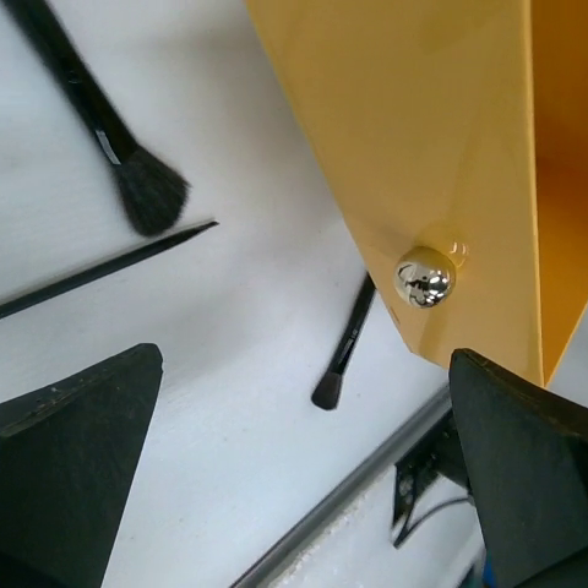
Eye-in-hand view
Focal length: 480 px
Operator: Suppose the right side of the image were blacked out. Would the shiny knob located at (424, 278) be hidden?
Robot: yes
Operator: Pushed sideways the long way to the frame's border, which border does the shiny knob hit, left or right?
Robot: left
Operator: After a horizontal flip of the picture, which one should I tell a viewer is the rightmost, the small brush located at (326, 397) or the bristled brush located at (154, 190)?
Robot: the bristled brush
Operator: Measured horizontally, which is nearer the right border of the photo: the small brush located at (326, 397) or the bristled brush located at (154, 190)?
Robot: the small brush
